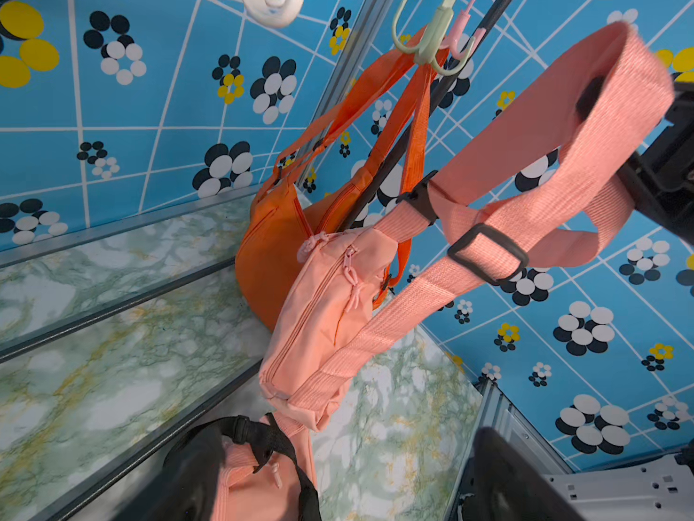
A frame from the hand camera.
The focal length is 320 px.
Prompt: What lateral offset do the fingertips have to make up to be aligned with the bright orange fabric bag at (275, 234)? Answer in m.
Response: 0.106m left.

Prompt: Along the tool's pointing axis, how far past the tip is the bright orange fabric bag at (275, 234)? Answer in m.
Response: 0.416m.

